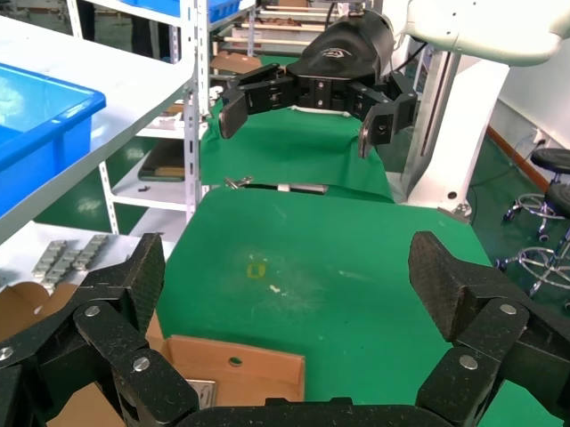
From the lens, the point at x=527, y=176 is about 297 centimetres away.
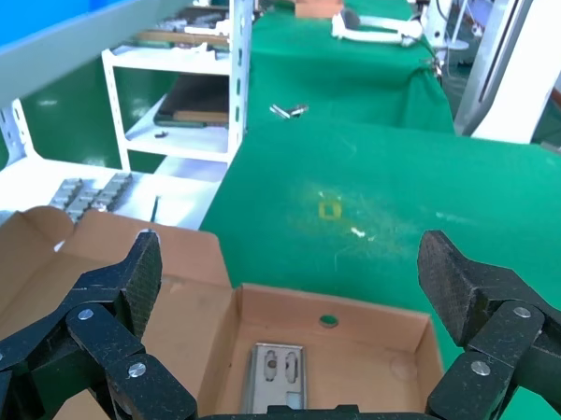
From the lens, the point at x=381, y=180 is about 63 centimetres away.
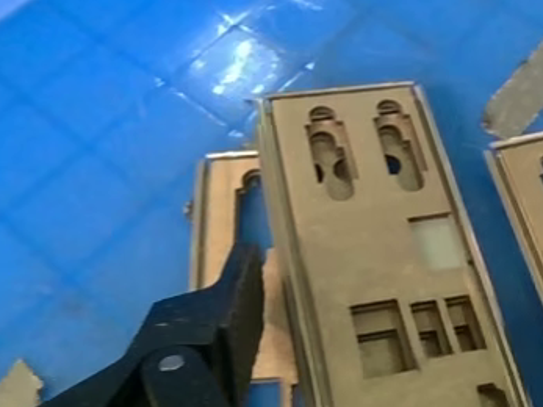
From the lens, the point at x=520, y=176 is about 17 centimetres away.
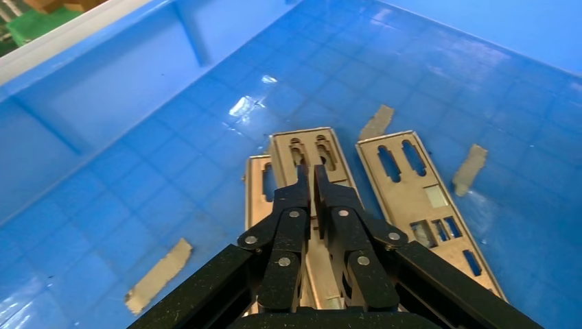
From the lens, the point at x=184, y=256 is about 18 centimetres away.
